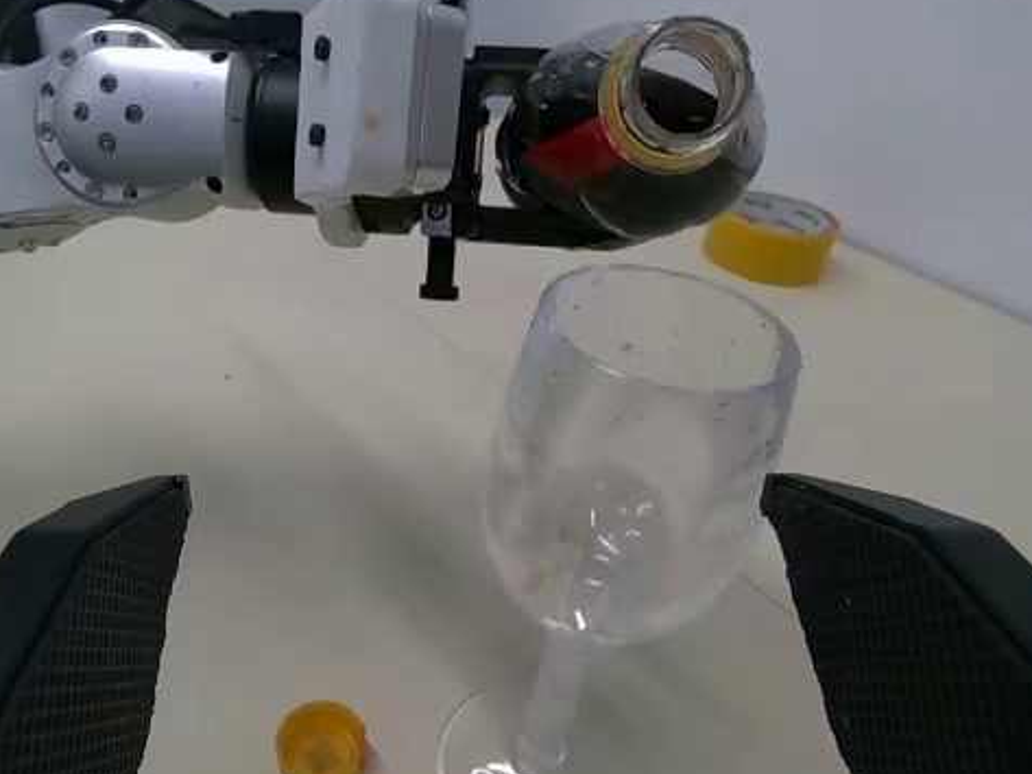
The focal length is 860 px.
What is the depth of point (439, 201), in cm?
26.0
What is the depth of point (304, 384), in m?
0.49
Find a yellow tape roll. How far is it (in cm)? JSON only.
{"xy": [775, 240], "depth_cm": 59.9}
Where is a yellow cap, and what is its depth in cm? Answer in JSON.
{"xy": [319, 735], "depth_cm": 29.8}
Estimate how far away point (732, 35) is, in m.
0.20
